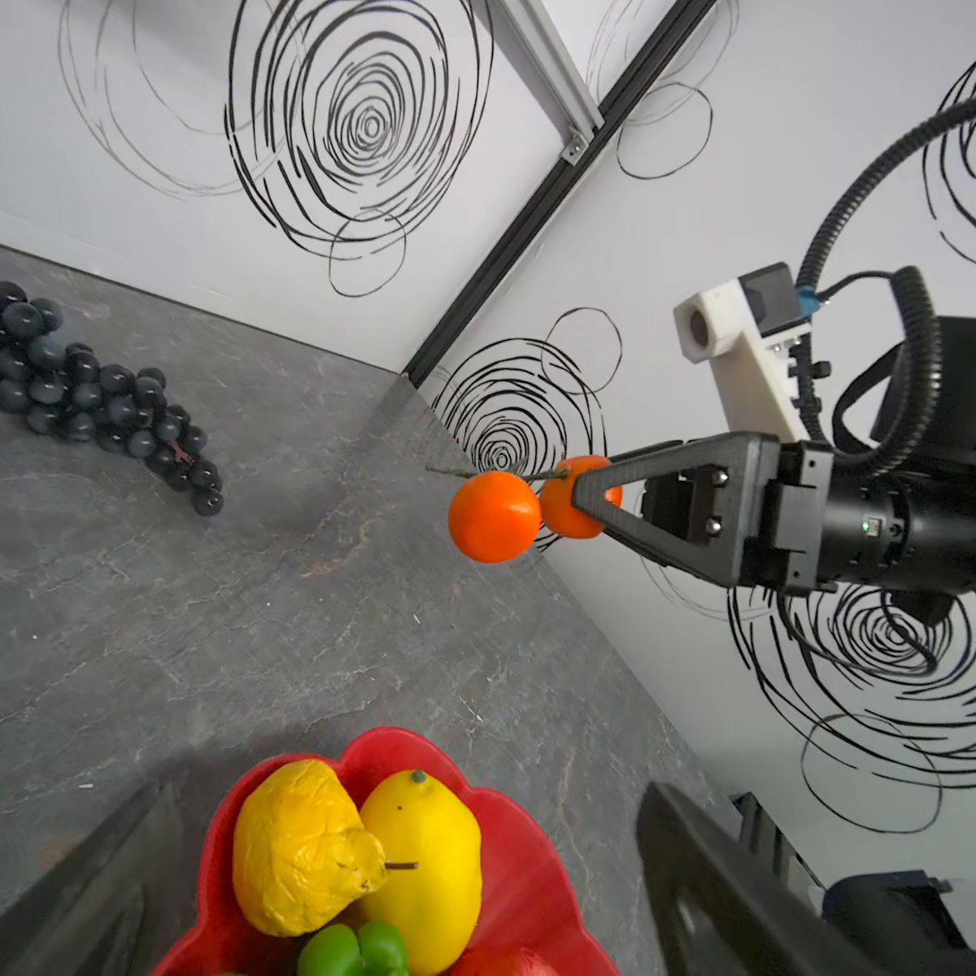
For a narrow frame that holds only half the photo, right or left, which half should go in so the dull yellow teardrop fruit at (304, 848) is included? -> left
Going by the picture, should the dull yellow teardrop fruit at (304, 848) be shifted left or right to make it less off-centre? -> right
